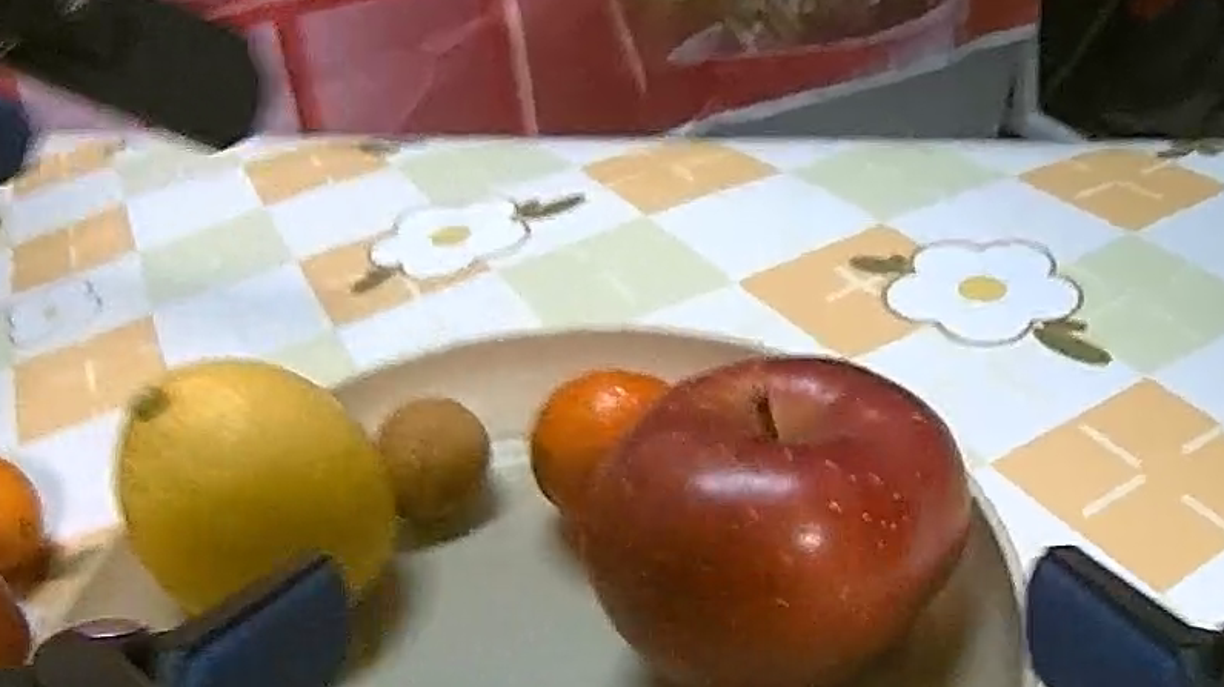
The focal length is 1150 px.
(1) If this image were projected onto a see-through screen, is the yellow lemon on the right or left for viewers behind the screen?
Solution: right
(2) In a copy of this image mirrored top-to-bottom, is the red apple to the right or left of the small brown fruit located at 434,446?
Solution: right
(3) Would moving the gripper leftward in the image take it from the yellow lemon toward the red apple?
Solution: no
